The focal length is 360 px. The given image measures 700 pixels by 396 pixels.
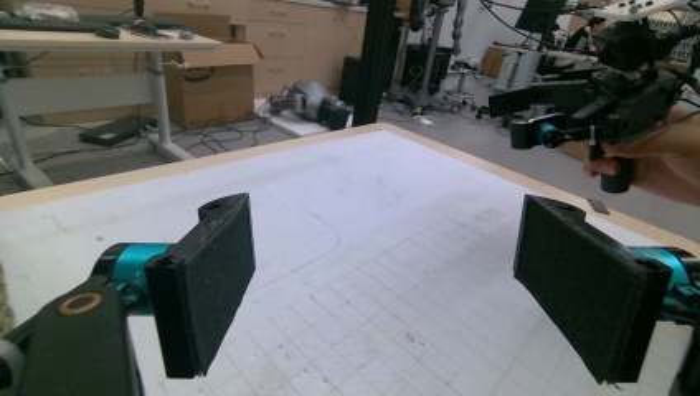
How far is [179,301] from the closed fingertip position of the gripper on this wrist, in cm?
6.4

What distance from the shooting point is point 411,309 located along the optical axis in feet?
0.976

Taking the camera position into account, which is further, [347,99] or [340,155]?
[347,99]

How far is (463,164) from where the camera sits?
2.014ft

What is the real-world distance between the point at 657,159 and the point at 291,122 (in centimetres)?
246.5

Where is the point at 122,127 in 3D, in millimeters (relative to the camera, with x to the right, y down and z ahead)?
(-1342, -415, 2101)

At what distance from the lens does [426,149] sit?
0.653 meters

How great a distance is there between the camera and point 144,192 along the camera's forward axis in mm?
402

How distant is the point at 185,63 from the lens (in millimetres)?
2089

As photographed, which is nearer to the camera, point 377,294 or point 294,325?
point 294,325

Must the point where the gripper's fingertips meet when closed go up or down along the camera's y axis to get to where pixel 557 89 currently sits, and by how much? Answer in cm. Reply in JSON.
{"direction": "up", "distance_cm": 10.8}

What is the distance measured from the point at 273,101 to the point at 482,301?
2693 mm

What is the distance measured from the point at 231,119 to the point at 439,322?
252.2cm

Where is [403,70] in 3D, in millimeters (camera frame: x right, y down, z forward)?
(561, -1350, 3769)

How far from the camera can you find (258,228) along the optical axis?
1.212 ft

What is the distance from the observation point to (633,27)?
0.283 m

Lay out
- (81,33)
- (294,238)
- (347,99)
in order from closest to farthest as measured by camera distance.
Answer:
(294,238) → (81,33) → (347,99)

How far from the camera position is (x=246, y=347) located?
24.6 centimetres

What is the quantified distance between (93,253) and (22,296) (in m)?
0.056

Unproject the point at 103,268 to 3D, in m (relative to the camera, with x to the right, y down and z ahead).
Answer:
(-0.052, 0.015, 0.075)

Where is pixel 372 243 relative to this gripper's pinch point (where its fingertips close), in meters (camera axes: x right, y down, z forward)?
(0.013, 0.040, 0.260)

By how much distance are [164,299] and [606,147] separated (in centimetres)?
35.6

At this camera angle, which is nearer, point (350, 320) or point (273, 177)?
point (350, 320)

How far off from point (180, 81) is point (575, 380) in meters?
2.405

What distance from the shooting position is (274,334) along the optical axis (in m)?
0.259

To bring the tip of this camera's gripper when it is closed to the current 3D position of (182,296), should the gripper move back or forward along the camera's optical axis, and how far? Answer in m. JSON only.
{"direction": "back", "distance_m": 0.048}

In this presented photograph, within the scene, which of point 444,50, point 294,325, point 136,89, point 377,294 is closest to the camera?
point 294,325
